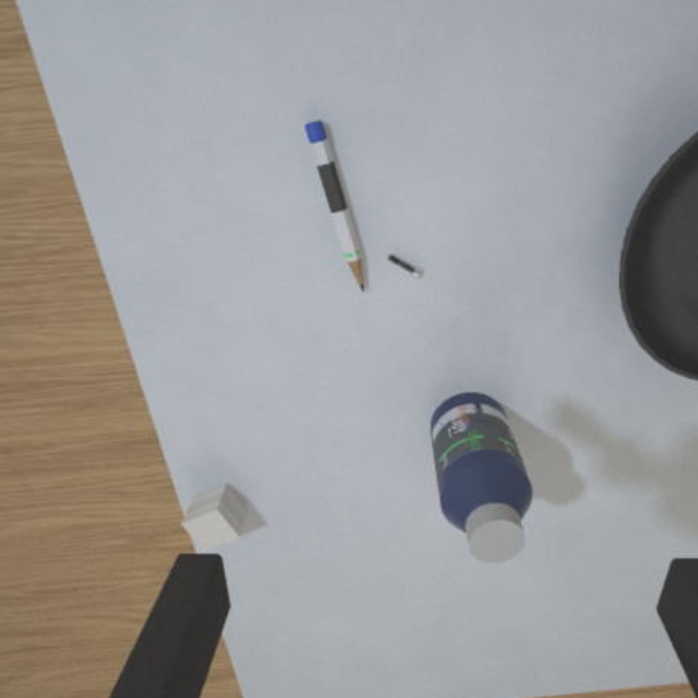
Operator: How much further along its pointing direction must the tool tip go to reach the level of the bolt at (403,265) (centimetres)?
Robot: 23.5 centimetres
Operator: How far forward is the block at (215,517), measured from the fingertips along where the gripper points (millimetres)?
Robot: 206 millimetres
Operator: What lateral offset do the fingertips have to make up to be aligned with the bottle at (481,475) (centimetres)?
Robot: 2.9 centimetres to the right
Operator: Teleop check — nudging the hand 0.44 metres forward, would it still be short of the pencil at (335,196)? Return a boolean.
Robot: False
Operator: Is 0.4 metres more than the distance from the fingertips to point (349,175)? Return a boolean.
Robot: True
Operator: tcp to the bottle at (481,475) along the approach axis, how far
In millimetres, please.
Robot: 160 millimetres
